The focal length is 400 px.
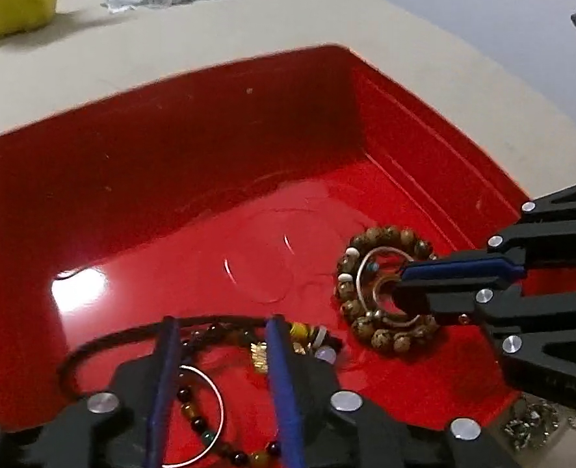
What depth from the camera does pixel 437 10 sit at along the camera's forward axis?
3.419 ft

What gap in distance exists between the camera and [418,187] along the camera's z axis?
0.832ft

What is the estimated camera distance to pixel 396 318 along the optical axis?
0.198m

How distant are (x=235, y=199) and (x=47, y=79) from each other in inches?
10.15

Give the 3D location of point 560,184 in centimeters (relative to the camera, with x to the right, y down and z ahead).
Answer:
(26.0, -4.3, 30.9)

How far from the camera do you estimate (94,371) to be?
16.6cm

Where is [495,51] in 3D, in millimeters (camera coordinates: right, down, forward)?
(617, -507, 948)

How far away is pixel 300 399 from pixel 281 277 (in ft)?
0.436

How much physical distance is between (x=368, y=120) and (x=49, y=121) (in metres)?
0.207

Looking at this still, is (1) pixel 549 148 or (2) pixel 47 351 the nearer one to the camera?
(2) pixel 47 351

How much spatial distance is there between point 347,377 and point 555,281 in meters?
0.122

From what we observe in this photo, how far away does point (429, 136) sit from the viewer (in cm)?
22.7

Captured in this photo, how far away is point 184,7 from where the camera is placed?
1.537 feet

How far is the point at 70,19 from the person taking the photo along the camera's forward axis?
43.6 cm

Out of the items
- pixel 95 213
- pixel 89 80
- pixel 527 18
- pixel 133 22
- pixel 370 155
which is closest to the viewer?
pixel 95 213

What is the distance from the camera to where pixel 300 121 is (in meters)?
0.276

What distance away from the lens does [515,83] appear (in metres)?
0.439

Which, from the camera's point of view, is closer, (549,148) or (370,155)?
(370,155)

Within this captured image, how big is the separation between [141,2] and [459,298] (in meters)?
0.543

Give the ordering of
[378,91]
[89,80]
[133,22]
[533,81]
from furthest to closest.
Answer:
1. [533,81]
2. [133,22]
3. [89,80]
4. [378,91]

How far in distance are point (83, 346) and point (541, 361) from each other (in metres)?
0.194

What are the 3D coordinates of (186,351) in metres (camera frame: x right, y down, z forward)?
(-0.046, 0.055, 0.177)
